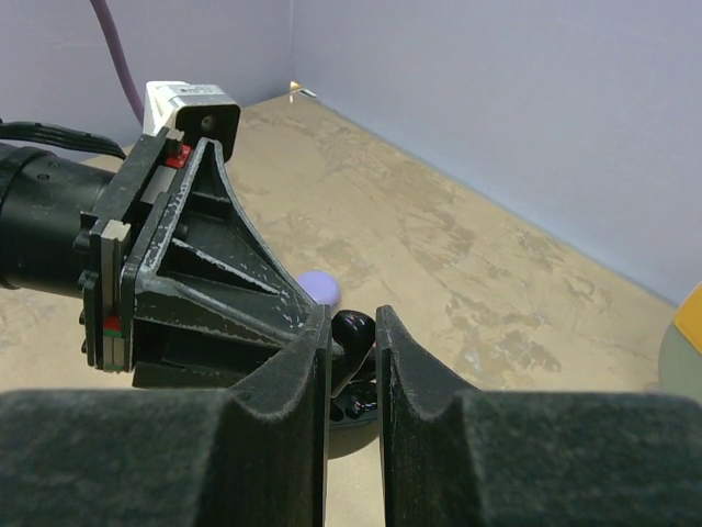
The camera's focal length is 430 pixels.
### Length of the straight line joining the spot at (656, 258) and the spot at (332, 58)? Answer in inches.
22.3 in

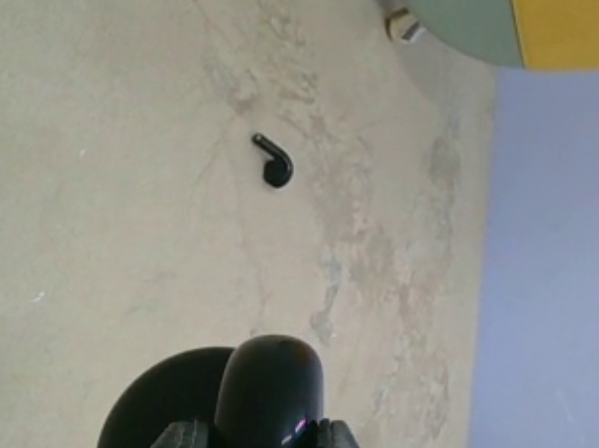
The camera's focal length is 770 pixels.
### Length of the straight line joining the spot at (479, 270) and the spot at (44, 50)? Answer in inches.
23.3 in

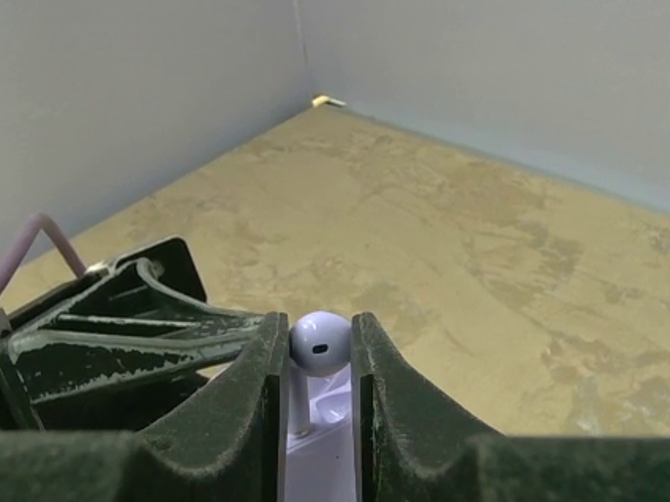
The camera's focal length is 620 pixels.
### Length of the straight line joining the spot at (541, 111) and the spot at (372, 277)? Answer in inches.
10.2 in

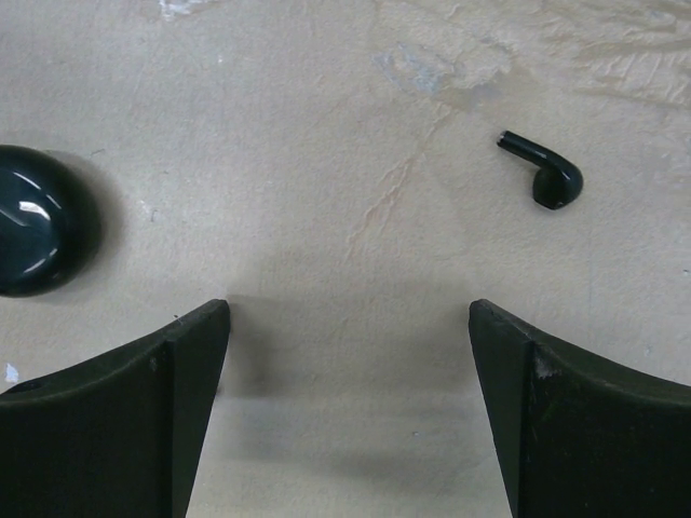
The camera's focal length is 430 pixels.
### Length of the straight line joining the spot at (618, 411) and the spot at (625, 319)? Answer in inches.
4.3 in

